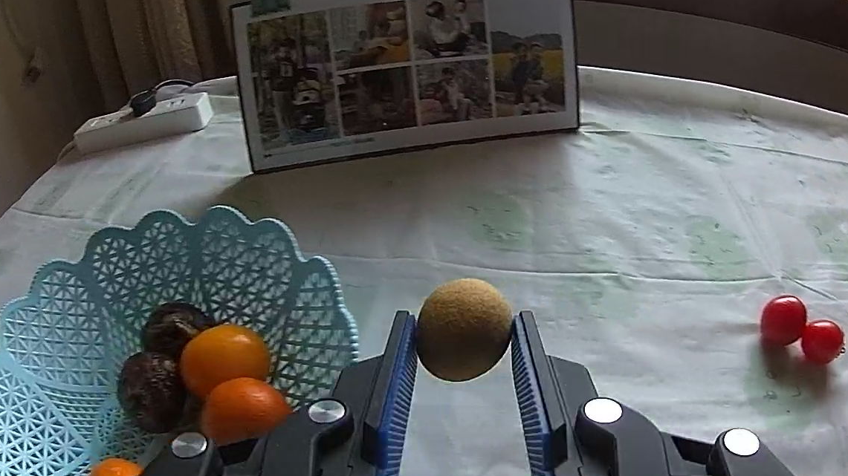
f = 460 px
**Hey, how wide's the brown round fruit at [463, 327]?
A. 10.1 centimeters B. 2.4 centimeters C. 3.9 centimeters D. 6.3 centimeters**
B

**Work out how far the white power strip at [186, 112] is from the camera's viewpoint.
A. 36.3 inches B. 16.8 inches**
B

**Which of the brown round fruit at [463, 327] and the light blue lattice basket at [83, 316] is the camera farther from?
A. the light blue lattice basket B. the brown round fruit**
A

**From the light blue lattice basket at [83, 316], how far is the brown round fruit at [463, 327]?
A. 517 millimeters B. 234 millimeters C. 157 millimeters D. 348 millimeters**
B

